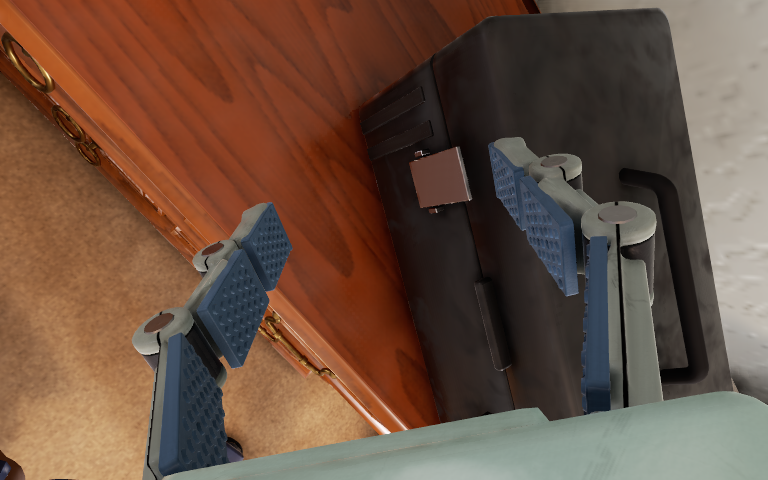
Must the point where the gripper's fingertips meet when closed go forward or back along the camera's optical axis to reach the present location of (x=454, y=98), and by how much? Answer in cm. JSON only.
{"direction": "forward", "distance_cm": 11.7}

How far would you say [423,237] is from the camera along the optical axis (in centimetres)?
36.7

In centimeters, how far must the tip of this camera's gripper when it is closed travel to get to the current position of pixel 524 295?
15.4

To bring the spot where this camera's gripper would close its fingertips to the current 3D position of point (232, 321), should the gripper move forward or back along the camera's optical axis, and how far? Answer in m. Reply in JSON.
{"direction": "back", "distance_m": 0.038}

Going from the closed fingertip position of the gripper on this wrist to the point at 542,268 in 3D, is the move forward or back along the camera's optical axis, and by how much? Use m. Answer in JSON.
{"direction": "forward", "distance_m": 0.099}

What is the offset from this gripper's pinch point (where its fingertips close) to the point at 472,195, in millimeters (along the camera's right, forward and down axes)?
(62, 129, -21)

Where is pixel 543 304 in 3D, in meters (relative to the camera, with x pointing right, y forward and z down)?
(0.102, 0.273, 0.041)

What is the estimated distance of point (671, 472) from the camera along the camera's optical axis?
37 millimetres

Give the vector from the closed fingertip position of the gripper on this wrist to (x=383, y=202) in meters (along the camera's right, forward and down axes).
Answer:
(-0.001, 0.239, -0.026)

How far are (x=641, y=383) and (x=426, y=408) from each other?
39.6 cm

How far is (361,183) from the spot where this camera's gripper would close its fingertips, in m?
0.24

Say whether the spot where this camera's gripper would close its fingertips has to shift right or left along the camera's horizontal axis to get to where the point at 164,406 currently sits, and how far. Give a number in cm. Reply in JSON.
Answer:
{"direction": "left", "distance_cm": 4.6}

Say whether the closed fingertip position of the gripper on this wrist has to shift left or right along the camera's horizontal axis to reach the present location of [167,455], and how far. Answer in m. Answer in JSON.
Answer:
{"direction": "left", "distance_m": 0.040}

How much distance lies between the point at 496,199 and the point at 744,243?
1.732 feet

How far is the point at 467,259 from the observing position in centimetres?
32.4

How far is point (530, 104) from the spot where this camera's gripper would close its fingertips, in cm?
15.1

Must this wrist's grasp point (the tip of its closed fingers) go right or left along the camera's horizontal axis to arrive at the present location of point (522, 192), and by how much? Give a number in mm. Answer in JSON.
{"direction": "right", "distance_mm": 45}

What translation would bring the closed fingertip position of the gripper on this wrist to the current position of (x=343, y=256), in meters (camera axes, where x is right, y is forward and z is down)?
(-0.038, 0.227, 0.026)

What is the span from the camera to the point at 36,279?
0.90 metres

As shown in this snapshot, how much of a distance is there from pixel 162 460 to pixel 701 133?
25.63 inches
